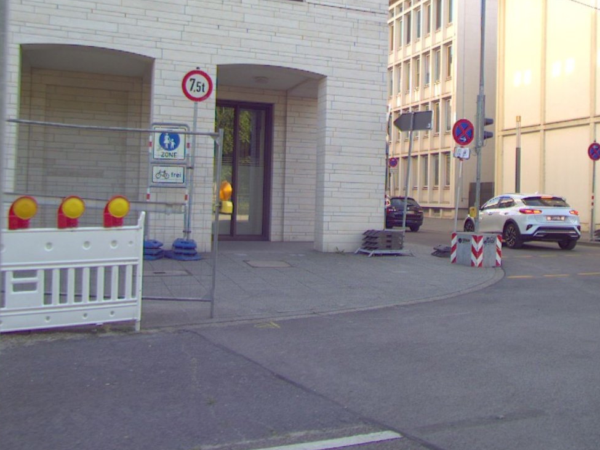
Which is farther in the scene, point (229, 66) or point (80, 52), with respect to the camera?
point (229, 66)

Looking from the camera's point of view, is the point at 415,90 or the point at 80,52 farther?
the point at 415,90

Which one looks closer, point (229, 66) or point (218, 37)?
point (218, 37)

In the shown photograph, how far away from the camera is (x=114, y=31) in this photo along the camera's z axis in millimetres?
11346

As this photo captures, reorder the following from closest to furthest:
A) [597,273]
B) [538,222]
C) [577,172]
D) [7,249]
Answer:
[7,249]
[597,273]
[538,222]
[577,172]

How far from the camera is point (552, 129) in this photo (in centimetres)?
2469

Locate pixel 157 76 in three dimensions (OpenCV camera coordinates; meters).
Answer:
(-2.74, -2.76, 11.58)

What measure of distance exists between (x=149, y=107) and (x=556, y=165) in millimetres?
18719

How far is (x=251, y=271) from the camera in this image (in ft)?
31.6

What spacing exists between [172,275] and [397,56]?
35.9 meters

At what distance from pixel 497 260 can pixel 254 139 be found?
8893mm

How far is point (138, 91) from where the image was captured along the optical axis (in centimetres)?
1427

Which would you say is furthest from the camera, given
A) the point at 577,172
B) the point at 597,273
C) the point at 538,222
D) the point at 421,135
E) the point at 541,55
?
the point at 421,135

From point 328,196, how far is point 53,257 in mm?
7799

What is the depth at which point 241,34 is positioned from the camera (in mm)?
12135

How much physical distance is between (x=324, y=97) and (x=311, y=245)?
10.1ft

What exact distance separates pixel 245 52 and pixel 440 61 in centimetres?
2701

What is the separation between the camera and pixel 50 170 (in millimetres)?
13905

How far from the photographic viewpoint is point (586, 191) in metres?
22.9

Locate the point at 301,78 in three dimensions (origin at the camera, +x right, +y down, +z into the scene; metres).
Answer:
(0.02, -3.34, 14.18)

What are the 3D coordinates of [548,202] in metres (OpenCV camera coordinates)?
(6.40, -0.55, 15.48)

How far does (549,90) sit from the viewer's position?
24.8 meters

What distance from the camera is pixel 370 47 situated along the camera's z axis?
43.0 feet
